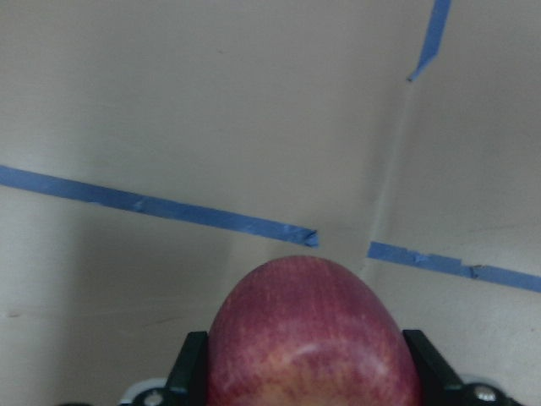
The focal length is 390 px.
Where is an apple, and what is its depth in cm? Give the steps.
Position in the image: (303, 336)
Edges: (210, 331), (400, 331)
Apparent span = 400 - 210 = 190 px
Actual span ~ 7.4 cm
Distance = focal length * actual span / apparent span = 390 * 7.4 / 190 = 15.2 cm
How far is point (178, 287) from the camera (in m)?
0.217
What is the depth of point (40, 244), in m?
0.206
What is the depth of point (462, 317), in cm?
24.0
